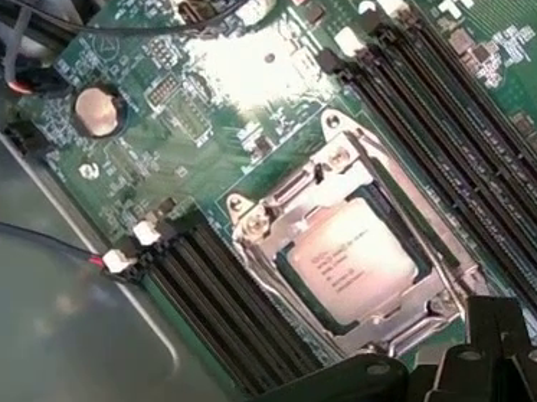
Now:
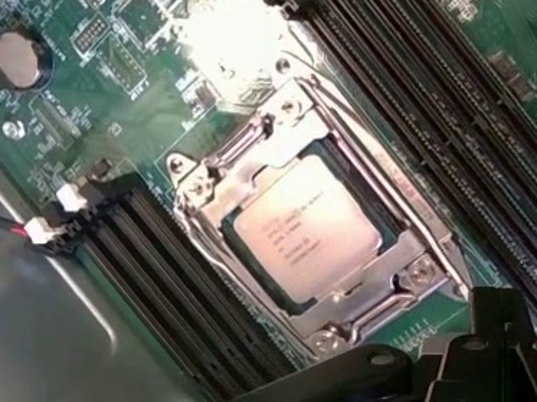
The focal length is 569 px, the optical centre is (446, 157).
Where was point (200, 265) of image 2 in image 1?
[254, 291]
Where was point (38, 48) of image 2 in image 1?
[116, 102]
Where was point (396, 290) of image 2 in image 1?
[429, 313]
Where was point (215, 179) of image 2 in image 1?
[271, 217]
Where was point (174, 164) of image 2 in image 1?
[233, 203]
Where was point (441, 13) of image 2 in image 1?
[471, 81]
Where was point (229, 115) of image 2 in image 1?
[284, 162]
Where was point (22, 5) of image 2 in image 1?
[102, 64]
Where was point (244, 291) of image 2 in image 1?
[292, 314]
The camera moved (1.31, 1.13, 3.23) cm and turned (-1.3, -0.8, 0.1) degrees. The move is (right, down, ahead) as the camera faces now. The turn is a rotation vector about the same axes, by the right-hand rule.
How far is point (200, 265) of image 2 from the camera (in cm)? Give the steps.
In image 1: (254, 291)
Lens distortion: small
Without the rotation = (254, 291) rotated by (1.3, 0.8, -0.1) degrees = (264, 277)
Shift in x = 264 − 200 = 64 px
Pixels from centre = 264 − 446 = -182 px
Depth = (focal length × move right − pixels from centre × move ahead) / shift = (569 × 1.31 − (-182) × 3.23) / 64 = (745.39 − (-587.86)) / 64 = 1333.25 / 64 = 20.8 cm
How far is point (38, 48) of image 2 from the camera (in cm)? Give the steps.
In image 1: (116, 102)
Lens distortion: too large to triangulate
Estimated depth ≈ 19.8 cm
